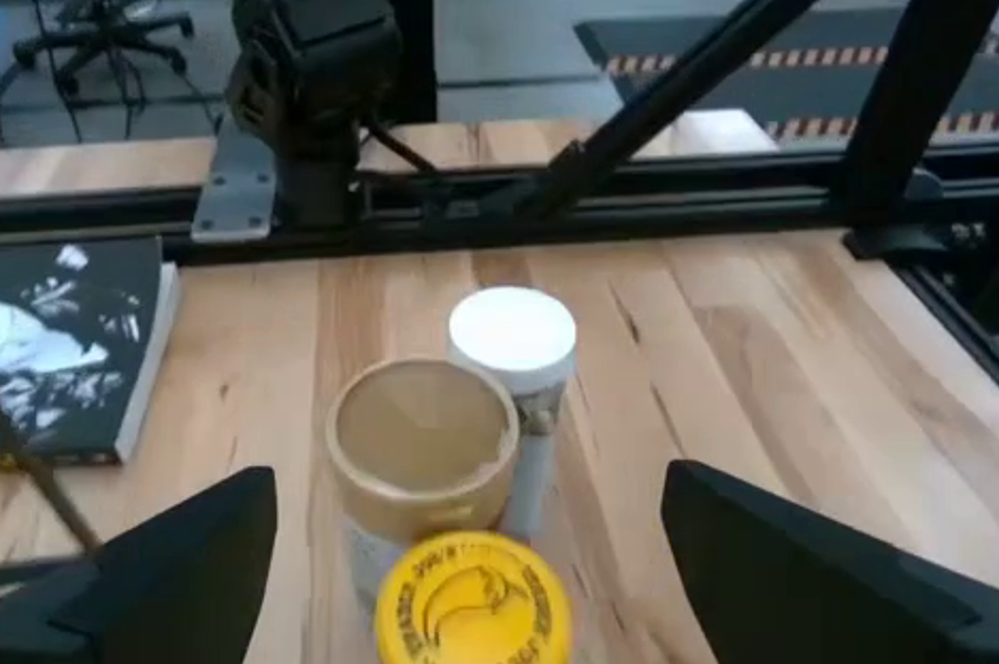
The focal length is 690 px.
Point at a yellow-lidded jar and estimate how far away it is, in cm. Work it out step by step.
Pixel: (476, 613)
Edges: (378, 640), (569, 640)
Span in pixels = 569 - 378 = 191 px
Real span ≈ 4.6 cm
Distance = focal length · real span / span in pixels = 690 · 4.6 / 191 = 16.6 cm
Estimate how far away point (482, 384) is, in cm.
21.8
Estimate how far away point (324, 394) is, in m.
0.369
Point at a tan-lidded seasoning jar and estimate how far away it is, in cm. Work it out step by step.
Pixel: (422, 424)
Edges: (340, 495), (514, 462)
Span in pixels = √((514 - 340)² + (495 - 462)²) = 177 px
Real span ≈ 5.1 cm
Distance = focal length · real span / span in pixels = 690 · 5.1 / 177 = 19.9 cm
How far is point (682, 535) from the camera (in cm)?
10.1
